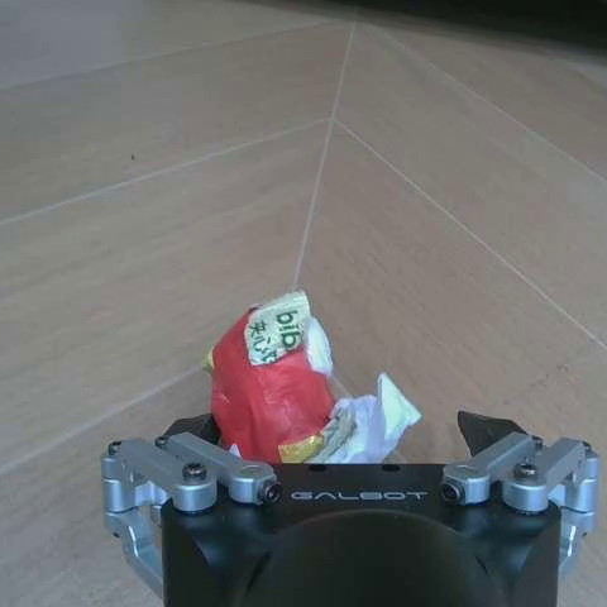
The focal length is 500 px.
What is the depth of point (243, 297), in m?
0.262
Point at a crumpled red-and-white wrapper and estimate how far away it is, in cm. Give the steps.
Location: (281, 385)
Edges: (211, 403), (332, 361)
Apparent size = √((332 − 211)² + (403 − 361)²) = 128 px
Real size ≈ 4.5 cm
Depth = focal length × real size ÷ apparent size = 500 × 4.5 ÷ 128 = 17.6 cm
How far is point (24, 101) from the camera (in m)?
0.343
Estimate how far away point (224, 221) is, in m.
0.295
